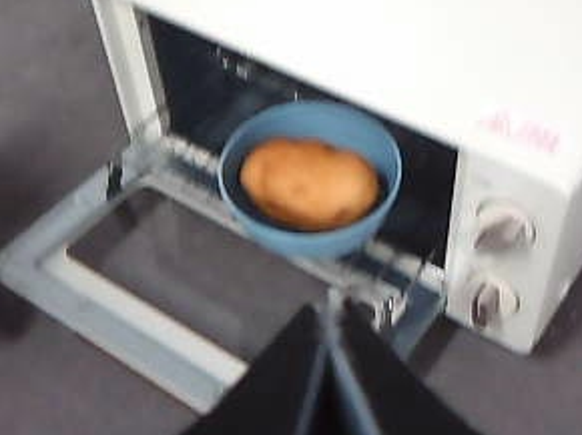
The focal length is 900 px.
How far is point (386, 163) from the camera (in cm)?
59.6
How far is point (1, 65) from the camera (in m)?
0.862
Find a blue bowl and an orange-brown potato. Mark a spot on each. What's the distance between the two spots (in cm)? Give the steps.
Blue bowl: pixel (344, 127), depth ≈ 60.6 cm
Orange-brown potato: pixel (308, 183), depth ≈ 58.6 cm
Offset across the image ≈ 4.4 cm
Depth offset = 60.6 - 58.6 = 2.0 cm
Distance = sqrt(offset across the image^2 + depth offset^2) = sqrt(4.4^2 + 2.0^2) = 4.8 cm
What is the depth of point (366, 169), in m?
0.596
